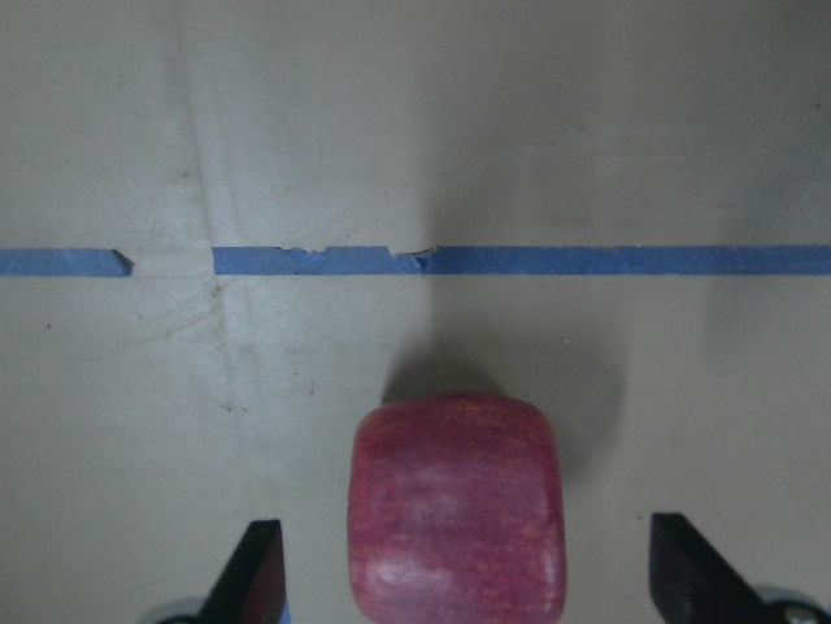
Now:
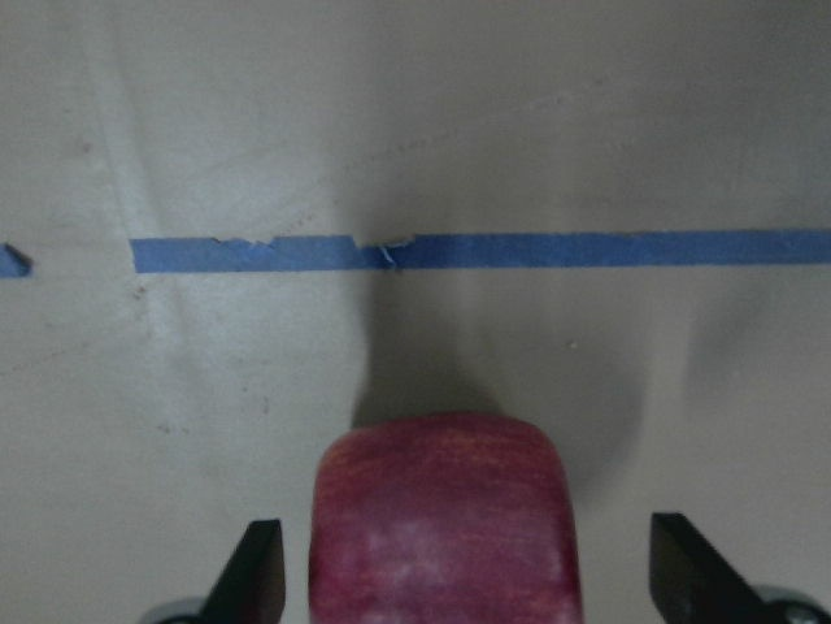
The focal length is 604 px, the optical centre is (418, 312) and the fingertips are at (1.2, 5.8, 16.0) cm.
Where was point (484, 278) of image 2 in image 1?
[493, 283]
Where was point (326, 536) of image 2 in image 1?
[362, 475]
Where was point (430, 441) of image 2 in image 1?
[446, 408]
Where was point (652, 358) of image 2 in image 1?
[631, 353]
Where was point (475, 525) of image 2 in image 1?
[479, 468]
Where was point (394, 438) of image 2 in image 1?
[417, 407]
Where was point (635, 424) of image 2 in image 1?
[619, 412]
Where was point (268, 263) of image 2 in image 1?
[320, 268]
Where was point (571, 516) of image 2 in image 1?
[558, 470]
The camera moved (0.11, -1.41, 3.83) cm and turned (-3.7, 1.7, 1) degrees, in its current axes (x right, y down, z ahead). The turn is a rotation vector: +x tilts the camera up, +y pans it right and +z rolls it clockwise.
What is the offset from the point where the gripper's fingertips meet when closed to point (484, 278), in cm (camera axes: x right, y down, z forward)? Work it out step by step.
Same point in image 1: (493, 283)
Lens distortion: small
Corrected for the turn = (493, 283) rotated by (3.7, -1.7, -1) degrees = (474, 243)
Shift in y = 243 - 278 = -35 px
Pixels from centre = 243 - 312 = -69 px
Depth = (focal length * move down - pixels from centre * move ahead) / shift = (604 * (-1.41) - (-69) * 3.83) / (-35) = (-851.64 - (-264.27)) / (-35) = -587.37 / (-35) = 16.8 cm
Right of the camera = (x - centre x) * depth / focal length = (484 - 418) * 16.8 / 604 = 1.8 cm
Down from the camera = (y - centre y) * depth / focal length = (278 - 312) * 16.8 / 604 = -0.9 cm
Offset = (right, down, depth) - fingertips = (1.8, -0.9, 16.8) - (1.2, 5.8, 16.0) = (0.6, -6.7, 0.8) cm
Between the fingers? no
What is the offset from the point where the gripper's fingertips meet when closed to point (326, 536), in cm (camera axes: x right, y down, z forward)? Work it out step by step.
Same point in image 1: (362, 475)
Lens distortion: small
Corrected for the turn = (362, 475) rotated by (3.7, -1.7, -1) degrees = (347, 435)
Shift in y = 435 - 536 = -101 px
Pixels from centre = 435 - 312 = 123 px
Depth = (focal length * move down - pixels from centre * move ahead) / shift = (604 * (-1.41) - 123 * 3.83) / (-101) = (-851.64 - 471.09) / (-101) = -1322.73 / (-101) = 13.1 cm
Right of the camera = (x - centre x) * depth / focal length = (326 - 418) * 13.1 / 604 = -2.0 cm
Down from the camera = (y - centre y) * depth / focal length = (536 - 312) * 13.1 / 604 = 4.9 cm
Offset = (right, down, depth) - fingertips = (-2.0, 4.9, 13.1) - (1.2, 5.8, 16.0) = (-3.2, -0.9, -2.9) cm
Between the fingers? maybe
